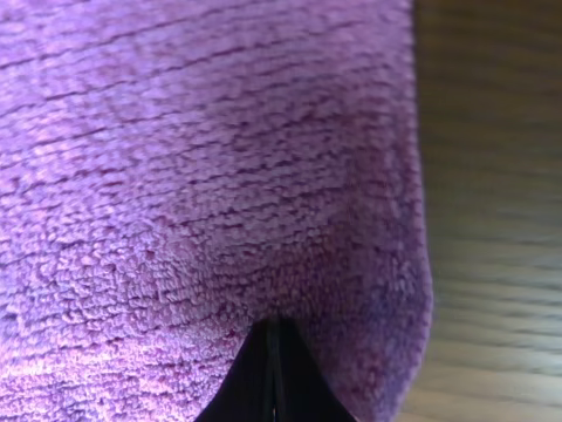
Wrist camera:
camera depth of pixel column 224, row 87: 7.7 centimeters.
pixel column 72, row 291 distance from viewpoint: 8.8 centimeters.
pixel column 465, row 19 camera distance: 7.3 centimeters.
spatial distance pixel column 224, row 87 to pixel column 13, row 287: 6.8 centimeters.
pixel column 480, row 335 distance from lens: 9.9 centimeters.
lens-to-pixel column 13, row 287 distance: 8.7 centimeters.
depth of pixel column 50, row 385: 9.5 centimeters.
